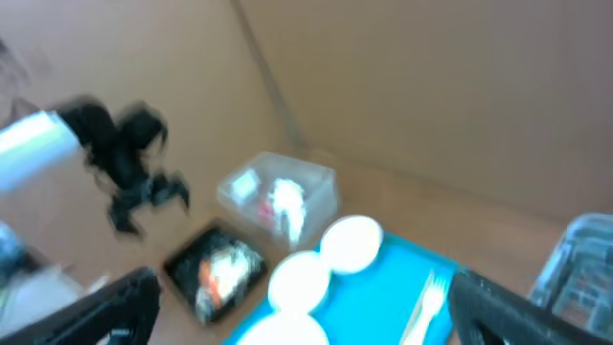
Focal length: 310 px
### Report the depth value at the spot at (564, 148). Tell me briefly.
Maybe 0.450m.

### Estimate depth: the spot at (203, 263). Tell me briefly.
Its depth is about 0.799m.

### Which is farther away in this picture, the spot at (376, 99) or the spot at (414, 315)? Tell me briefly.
It's the spot at (376, 99).

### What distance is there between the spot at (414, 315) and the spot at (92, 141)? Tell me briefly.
Just about 0.558m.

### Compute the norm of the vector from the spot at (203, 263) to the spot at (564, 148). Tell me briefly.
Around 0.777m.

